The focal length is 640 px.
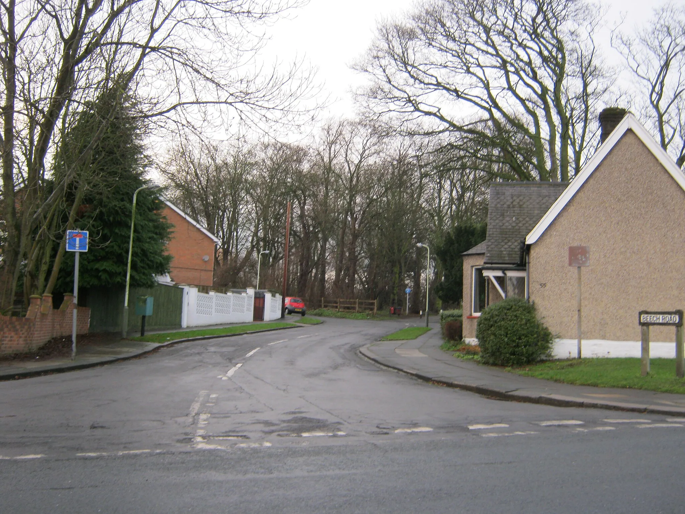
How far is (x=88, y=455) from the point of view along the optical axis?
22.5 feet

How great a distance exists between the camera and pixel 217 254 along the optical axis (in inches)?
2336

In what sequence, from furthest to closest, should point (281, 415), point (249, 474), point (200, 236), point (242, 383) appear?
point (200, 236) → point (242, 383) → point (281, 415) → point (249, 474)

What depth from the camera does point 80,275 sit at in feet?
78.4

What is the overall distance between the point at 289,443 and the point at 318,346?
1699 cm

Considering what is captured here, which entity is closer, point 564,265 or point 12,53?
point 12,53

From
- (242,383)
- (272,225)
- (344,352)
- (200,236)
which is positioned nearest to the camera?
(242,383)

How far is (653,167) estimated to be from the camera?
682 inches

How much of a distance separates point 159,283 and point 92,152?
1180 centimetres

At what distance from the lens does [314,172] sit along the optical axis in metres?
59.4

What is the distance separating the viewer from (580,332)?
17219 mm

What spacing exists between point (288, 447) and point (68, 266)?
18.5 m

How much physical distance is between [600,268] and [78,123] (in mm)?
14730

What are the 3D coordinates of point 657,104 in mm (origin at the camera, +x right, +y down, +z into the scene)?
(15852, -7661, 32000)

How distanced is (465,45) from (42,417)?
25.2 m

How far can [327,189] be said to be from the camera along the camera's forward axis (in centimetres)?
5959

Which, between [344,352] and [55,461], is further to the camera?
[344,352]

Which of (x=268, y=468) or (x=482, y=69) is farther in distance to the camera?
(x=482, y=69)

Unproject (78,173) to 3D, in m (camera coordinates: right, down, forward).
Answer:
(-7.43, -2.36, 17.89)

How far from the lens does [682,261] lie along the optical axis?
1688 cm

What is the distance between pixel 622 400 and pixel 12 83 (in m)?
14.9

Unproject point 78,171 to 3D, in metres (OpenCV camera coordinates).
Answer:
(-7.38, -2.40, 17.80)

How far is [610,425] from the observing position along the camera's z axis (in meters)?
9.29
